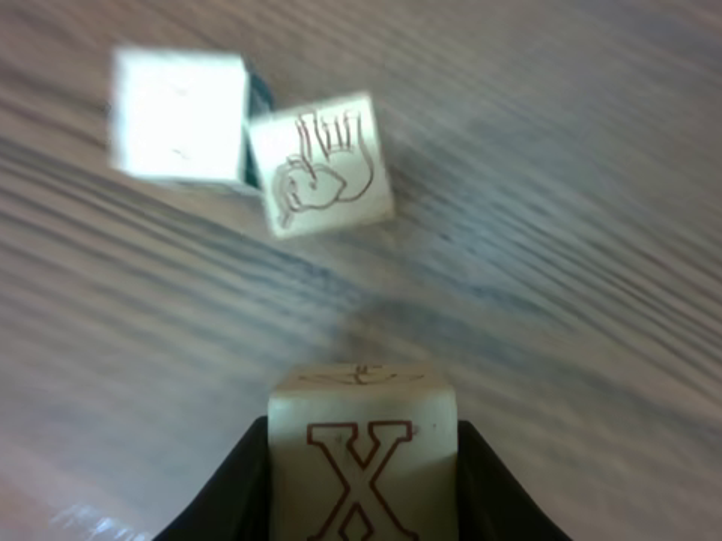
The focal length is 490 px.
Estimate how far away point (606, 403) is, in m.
0.15
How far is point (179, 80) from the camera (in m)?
0.11
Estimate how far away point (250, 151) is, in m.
0.12
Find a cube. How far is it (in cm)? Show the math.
Location: (363, 429)
Endpoints: (271, 453), (456, 453)
Size in the image = 456 - 271 = 185 px
Real size ≈ 3.1 cm
Distance = focal length · real size / size in the image = 490 · 3.1 / 185 = 8.2 cm
